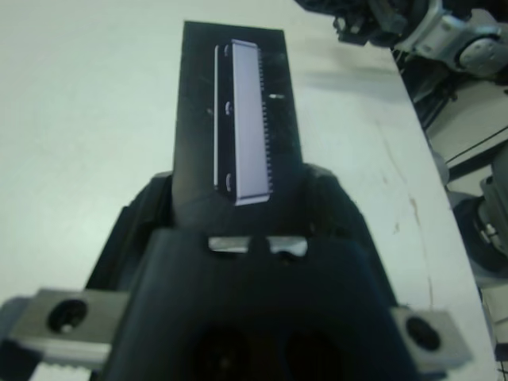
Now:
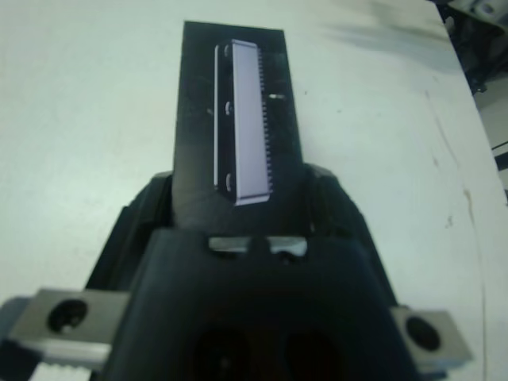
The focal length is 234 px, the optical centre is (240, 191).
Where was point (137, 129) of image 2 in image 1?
[144, 170]
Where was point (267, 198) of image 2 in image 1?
moved
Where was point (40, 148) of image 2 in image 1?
[68, 190]
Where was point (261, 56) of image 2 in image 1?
moved
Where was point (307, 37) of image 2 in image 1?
hidden
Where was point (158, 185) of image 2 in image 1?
on the gripper
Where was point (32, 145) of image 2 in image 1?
[62, 188]
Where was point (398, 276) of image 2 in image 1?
hidden
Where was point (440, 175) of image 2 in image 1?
[389, 191]
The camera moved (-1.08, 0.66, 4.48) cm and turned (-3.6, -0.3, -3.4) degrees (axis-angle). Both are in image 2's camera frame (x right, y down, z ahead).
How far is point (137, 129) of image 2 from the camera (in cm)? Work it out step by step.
In image 1: (144, 170)
Lens distortion: small
With the camera's turn undone = (144, 170) rotated by (3.6, 0.3, 3.4) degrees = (146, 149)
Shift in y = 149 - 129 = 20 px
Pixels from centre = 149 - 191 = -42 px
Depth = (focal length × move down - pixels from centre × move ahead) / shift = (234 × 0.66 - (-42) × 4.48) / 20 = (154.44 - (-188.16)) / 20 = 342.6 / 20 = 17.1 cm
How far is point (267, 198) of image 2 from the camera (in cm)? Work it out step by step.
In image 1: it moved, so can't triangulate
Depth ≈ 9.6 cm
